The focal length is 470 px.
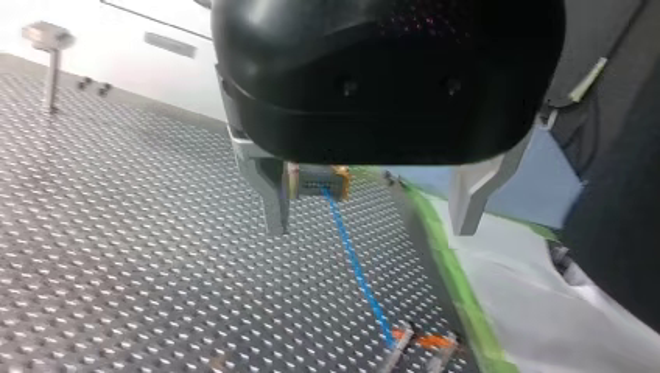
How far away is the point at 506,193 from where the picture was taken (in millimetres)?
1050

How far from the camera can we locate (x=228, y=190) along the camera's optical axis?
0.623 m

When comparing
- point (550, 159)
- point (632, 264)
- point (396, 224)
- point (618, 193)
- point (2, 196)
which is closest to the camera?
point (2, 196)

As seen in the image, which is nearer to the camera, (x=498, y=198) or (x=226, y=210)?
(x=226, y=210)

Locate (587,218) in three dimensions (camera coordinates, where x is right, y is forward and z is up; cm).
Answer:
(47.3, 89.0, -3.2)

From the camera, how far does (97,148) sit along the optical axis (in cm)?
59.2

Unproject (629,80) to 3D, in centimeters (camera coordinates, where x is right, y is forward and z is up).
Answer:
(70.8, 114.1, 29.2)

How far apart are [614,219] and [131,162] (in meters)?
0.777

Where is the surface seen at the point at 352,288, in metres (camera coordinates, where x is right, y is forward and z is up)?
(0.019, 0.533, -0.098)

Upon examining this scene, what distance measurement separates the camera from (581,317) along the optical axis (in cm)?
72.3

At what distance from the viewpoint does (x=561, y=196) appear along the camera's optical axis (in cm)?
110.5

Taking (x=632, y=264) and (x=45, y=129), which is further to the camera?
(x=632, y=264)

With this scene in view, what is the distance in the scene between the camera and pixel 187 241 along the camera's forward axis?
0.498 meters

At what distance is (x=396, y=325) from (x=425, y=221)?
0.298m

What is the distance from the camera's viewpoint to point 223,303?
17.38 inches

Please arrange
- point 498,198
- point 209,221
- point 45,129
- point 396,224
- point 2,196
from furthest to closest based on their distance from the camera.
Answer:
1. point 498,198
2. point 396,224
3. point 45,129
4. point 209,221
5. point 2,196

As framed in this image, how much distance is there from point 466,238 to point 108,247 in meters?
0.548

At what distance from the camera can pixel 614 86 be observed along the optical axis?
3.874ft

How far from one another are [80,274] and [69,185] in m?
0.141

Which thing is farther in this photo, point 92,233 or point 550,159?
point 550,159

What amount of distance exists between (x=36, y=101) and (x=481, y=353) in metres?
0.647

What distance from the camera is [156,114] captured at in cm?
74.3

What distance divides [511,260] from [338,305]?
1.365ft
